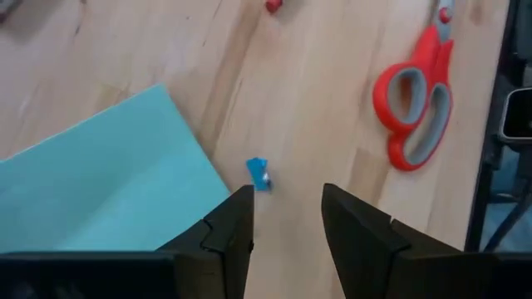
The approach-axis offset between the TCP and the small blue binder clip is 2.4 cm.
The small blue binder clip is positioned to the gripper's left.
